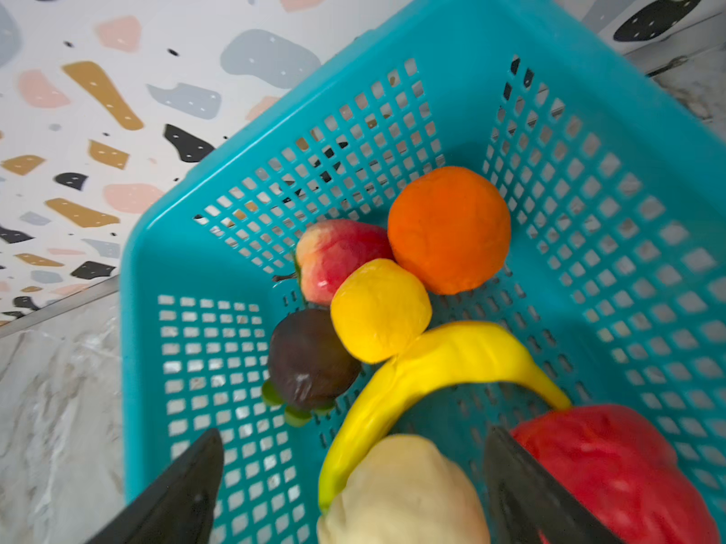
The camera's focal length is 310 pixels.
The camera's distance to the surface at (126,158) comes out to 24.4 cm.
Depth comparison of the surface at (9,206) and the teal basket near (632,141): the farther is the surface at (9,206).
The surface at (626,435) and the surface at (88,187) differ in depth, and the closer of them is the surface at (626,435).
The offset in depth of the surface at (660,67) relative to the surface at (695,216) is 12.3 cm.
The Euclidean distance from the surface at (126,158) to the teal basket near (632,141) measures 32.1 cm.
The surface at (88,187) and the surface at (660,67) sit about 46.4 cm from each other.
